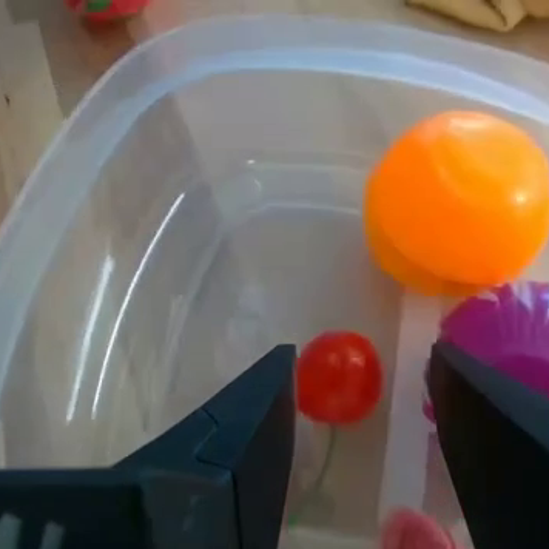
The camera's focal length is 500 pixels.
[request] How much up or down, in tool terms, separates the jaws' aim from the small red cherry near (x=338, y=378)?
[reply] Move 1.4 centimetres down.
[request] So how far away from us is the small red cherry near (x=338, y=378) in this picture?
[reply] 13.0 centimetres, roughly.
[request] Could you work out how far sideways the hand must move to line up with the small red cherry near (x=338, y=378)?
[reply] It comes to 0.6 centimetres to the left.
